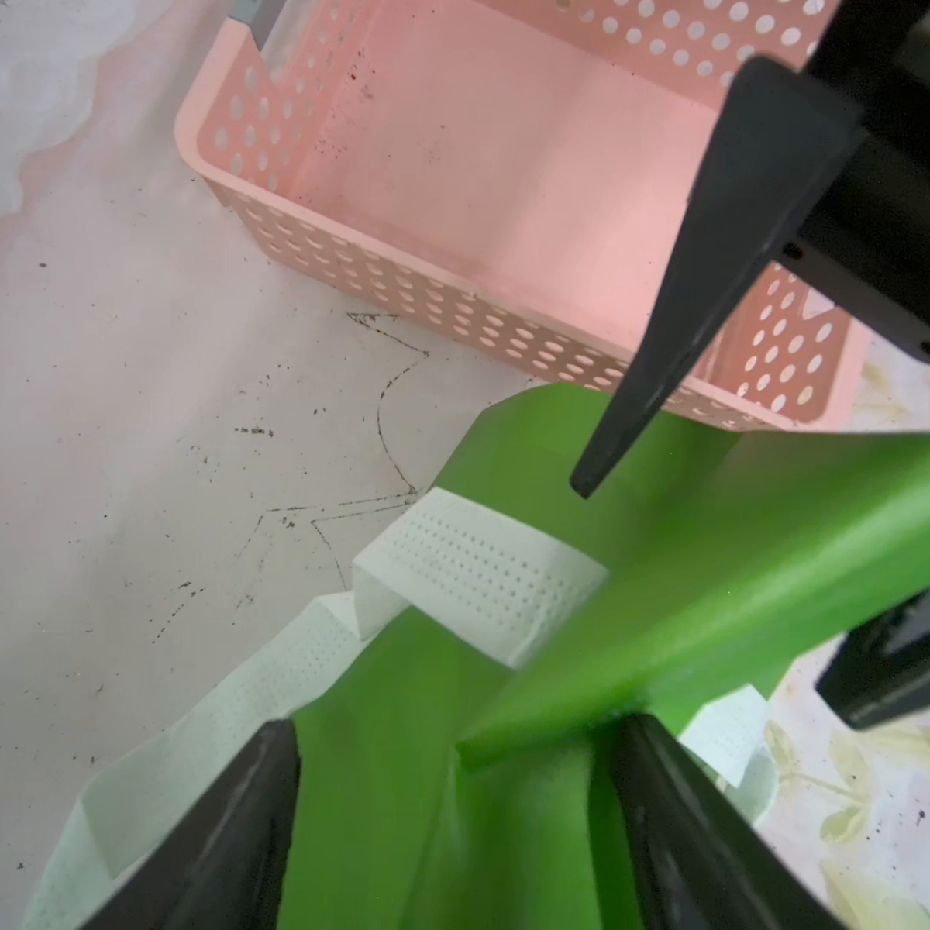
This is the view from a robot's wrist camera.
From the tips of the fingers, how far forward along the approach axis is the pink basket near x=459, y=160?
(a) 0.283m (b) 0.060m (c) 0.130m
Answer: (a)
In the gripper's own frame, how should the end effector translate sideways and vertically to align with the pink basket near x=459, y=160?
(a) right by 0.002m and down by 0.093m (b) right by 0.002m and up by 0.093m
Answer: (b)
